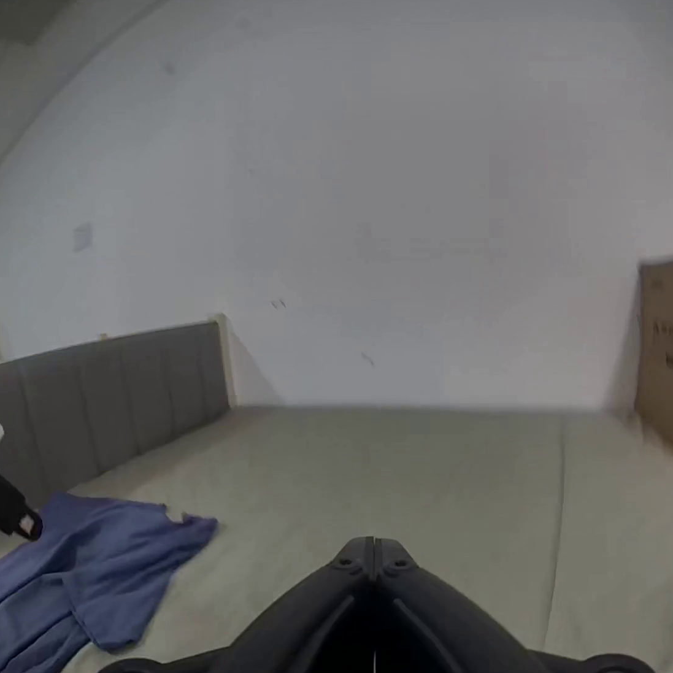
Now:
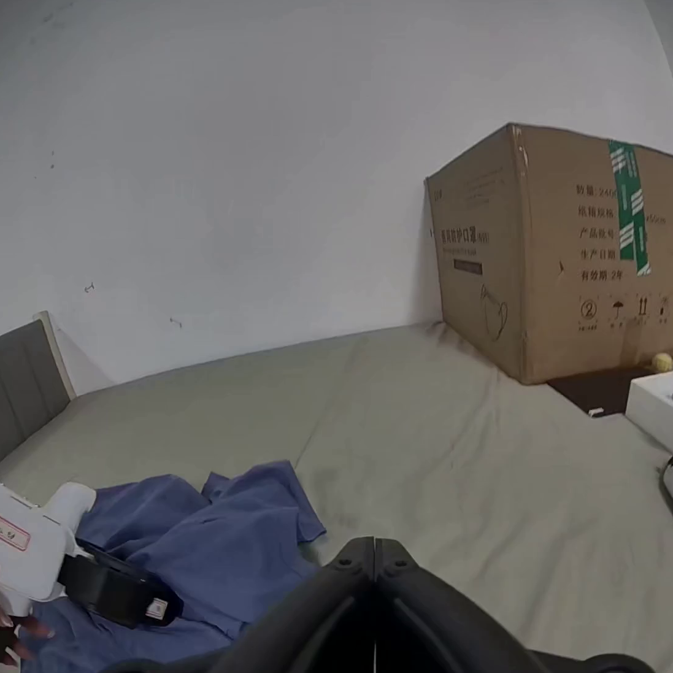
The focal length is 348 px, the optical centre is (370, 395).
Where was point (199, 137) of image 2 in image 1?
[419, 175]
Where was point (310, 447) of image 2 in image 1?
[562, 543]
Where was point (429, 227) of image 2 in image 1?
[637, 313]
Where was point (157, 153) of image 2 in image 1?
[372, 182]
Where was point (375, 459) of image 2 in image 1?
[631, 567]
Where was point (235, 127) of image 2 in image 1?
[457, 173]
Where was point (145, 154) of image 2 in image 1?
[357, 180]
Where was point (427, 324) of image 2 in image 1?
[621, 413]
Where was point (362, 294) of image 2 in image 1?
[565, 370]
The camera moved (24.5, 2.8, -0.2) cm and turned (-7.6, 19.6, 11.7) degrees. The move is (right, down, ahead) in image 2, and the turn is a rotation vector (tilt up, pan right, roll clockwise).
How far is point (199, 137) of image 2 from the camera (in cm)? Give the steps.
Match in image 1: (419, 175)
Lens distortion: too large to triangulate
Depth ≈ 85.5 cm
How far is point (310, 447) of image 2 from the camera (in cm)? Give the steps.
Match in image 1: (562, 543)
Lens distortion: too large to triangulate
Depth ≈ 53.8 cm
